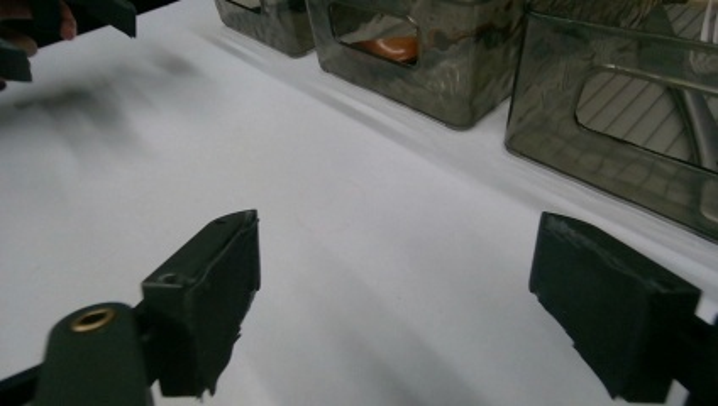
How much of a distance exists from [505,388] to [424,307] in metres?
0.041

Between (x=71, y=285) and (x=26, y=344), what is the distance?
0.101 ft

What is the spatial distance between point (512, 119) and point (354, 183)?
9.2 centimetres

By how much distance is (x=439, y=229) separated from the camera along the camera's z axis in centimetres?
18.0

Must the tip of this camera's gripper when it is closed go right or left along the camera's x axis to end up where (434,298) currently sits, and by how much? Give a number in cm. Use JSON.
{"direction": "right", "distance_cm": 2.3}

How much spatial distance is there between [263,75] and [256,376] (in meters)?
0.249

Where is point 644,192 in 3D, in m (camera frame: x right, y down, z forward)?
(0.130, -0.005, 0.166)

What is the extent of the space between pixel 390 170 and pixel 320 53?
0.448 feet

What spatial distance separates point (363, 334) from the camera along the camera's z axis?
15.0 cm

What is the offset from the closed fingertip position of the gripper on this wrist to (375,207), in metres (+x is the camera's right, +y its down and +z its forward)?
(0.000, -0.004, 0.083)

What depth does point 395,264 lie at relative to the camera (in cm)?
17.0

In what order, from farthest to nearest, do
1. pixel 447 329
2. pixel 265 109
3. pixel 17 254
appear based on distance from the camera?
pixel 265 109, pixel 17 254, pixel 447 329

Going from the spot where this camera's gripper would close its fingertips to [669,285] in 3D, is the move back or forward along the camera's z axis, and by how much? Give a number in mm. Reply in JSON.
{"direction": "back", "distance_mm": 48}

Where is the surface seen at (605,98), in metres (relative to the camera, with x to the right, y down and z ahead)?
(0.155, -0.065, 0.229)

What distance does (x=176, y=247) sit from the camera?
0.646 ft

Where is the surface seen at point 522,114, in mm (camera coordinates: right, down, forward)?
(85, -46, 191)

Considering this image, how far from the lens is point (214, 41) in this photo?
1.254ft

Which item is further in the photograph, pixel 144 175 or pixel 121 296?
pixel 144 175

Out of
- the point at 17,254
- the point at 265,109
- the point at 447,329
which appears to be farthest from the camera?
the point at 265,109

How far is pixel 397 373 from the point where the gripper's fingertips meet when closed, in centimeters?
6.3

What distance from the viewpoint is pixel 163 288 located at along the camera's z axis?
6.2cm

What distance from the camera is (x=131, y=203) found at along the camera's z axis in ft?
0.746

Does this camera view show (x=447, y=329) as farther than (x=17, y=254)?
No

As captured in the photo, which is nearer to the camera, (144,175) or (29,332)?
(29,332)

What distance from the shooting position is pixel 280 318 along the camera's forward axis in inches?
6.31

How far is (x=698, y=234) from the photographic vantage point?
15.8 cm

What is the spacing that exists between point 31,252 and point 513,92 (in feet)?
0.929
